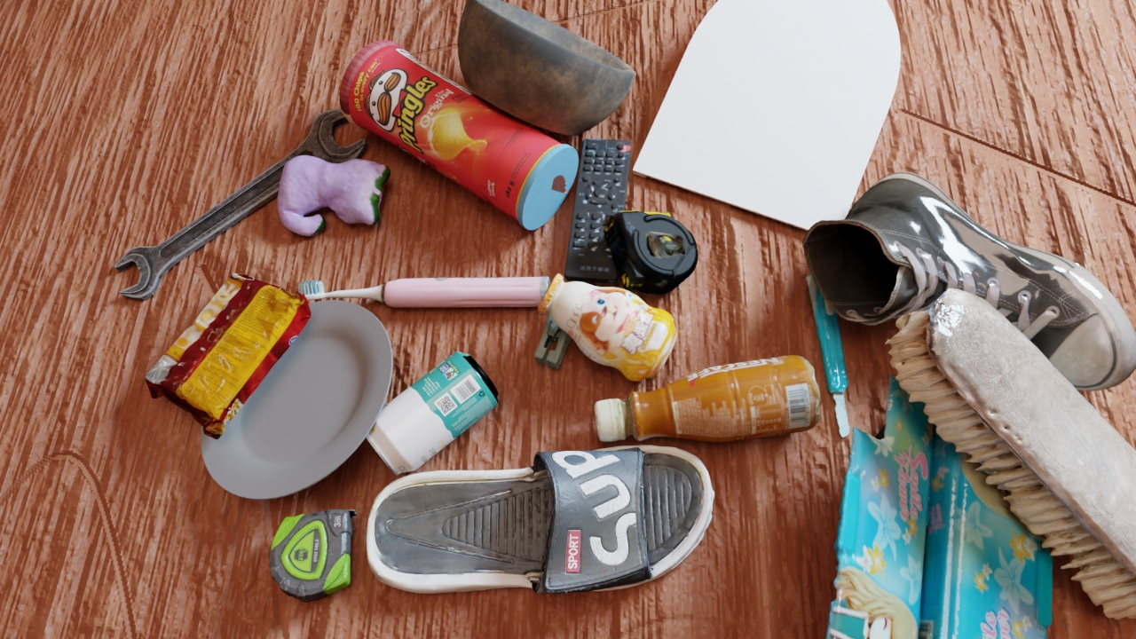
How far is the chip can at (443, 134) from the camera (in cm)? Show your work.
Edge pixels: (347, 65), (565, 199)
Real span across the view ≈ 23.1 cm
Span in pixels = √((565 - 347)² + (199 - 65)²) = 256 px
Focal length ≈ 810 px
Distance from the camera = focal length × real span / span in pixels = 810 × 23.1 / 256 = 73.1 cm
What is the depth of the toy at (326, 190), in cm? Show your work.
Edge pixels: (277, 195), (382, 195)
Real span across the view ≈ 9.7 cm
Span in pixels = 382 - 277 = 105 px
Distance from the camera = focal length × real span / span in pixels = 810 × 9.7 / 105 = 74.8 cm
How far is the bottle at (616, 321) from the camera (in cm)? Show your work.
Edge pixels: (545, 291), (669, 357)
Real span across the view ≈ 11.2 cm
Span in pixels = √((669 - 545)² + (357 - 291)²) = 140 px
Distance from the camera = focal length × real span / span in pixels = 810 × 11.2 / 140 = 64.8 cm
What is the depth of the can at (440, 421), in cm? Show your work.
Edge pixels: (378, 455), (484, 371)
Real span across the view ≈ 10.7 cm
Span in pixels = √((484 - 378)² + (455 - 371)²) = 135 px
Distance from the camera = focal length × real span / span in pixels = 810 × 10.7 / 135 = 64.2 cm
